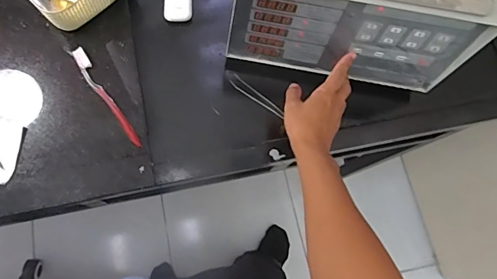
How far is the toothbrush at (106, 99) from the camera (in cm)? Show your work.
Edge pixels: (74, 49), (136, 147)
Physical size across the line of sight ≈ 18.3 cm
Size in the image = √((136 − 74)² + (147 − 49)²) = 116 px
Focal length ≈ 430 px
Distance = focal length × physical size ÷ size in the image = 430 × 18.3 ÷ 116 = 67.8 cm
